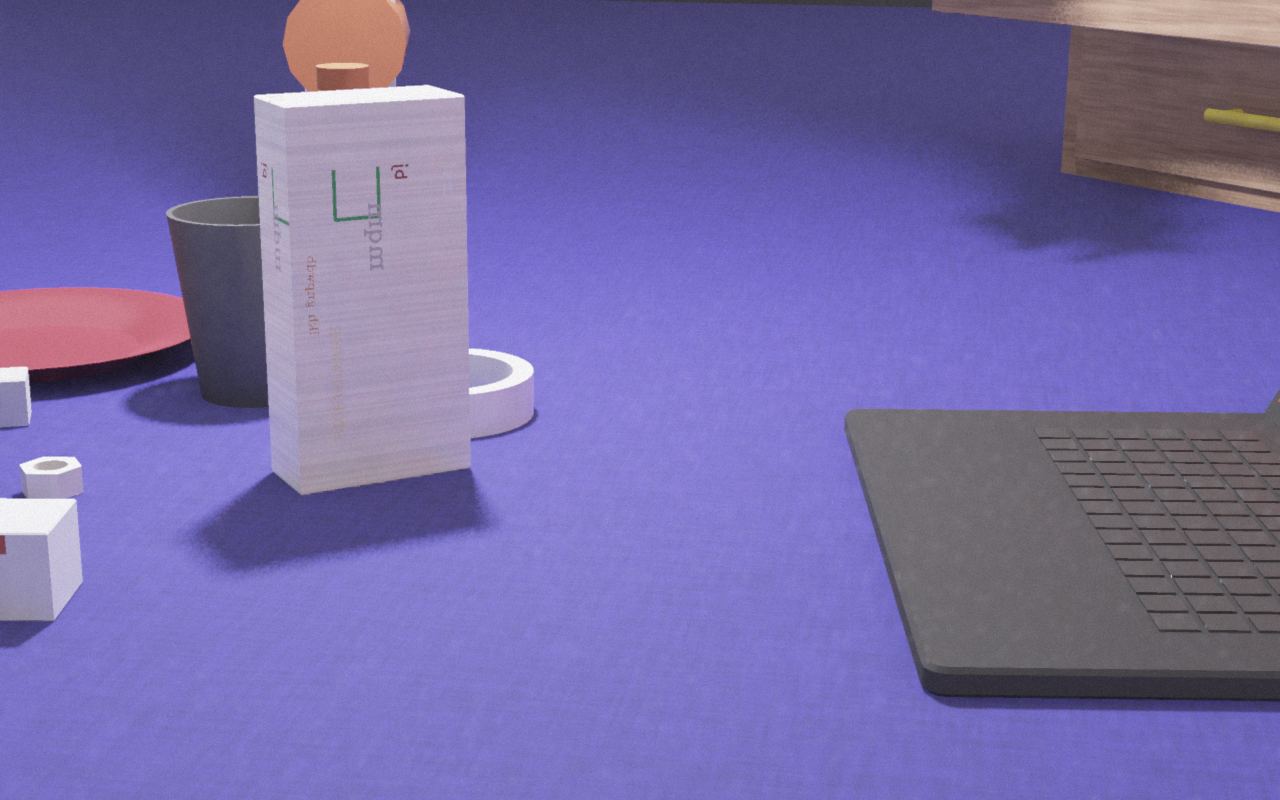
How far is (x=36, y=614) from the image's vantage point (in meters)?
0.764

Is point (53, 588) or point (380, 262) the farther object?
point (380, 262)

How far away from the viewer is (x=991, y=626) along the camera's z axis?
0.737 meters

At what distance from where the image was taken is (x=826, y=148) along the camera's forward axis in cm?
197.0

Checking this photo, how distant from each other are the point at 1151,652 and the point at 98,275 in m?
0.893

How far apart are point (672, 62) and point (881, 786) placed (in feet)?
7.152

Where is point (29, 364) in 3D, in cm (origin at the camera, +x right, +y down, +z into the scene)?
(-35.7, -2.1, 112.3)

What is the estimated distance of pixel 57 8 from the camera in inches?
138.22

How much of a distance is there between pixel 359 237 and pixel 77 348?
339 mm

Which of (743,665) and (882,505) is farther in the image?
(882,505)

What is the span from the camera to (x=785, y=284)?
1.361 metres

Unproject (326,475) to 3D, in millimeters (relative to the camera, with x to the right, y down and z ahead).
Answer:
(-150, 36, 917)

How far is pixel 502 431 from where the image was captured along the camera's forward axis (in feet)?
3.330

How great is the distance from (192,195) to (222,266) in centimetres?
68.9

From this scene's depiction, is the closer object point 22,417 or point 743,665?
point 743,665

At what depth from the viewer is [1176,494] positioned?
2.908 feet

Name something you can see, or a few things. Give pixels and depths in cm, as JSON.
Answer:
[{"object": "box", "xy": [364, 284], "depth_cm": 90.3}]

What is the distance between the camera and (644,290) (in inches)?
52.73
